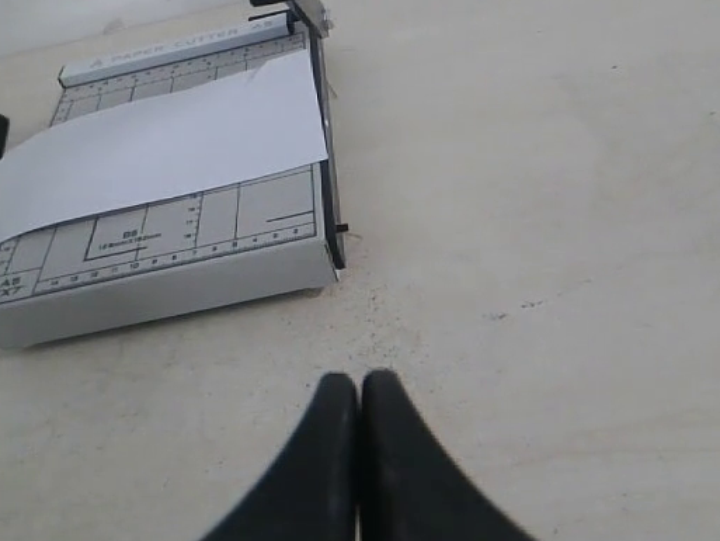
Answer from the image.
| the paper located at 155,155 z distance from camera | 15.6 in |
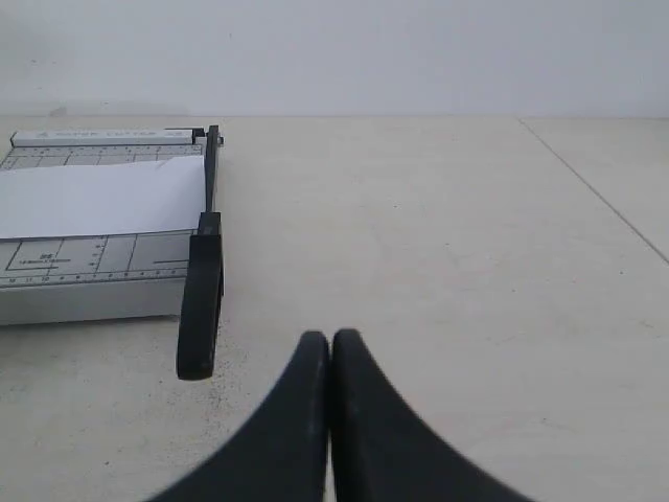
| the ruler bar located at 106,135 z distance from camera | 19.6 in |
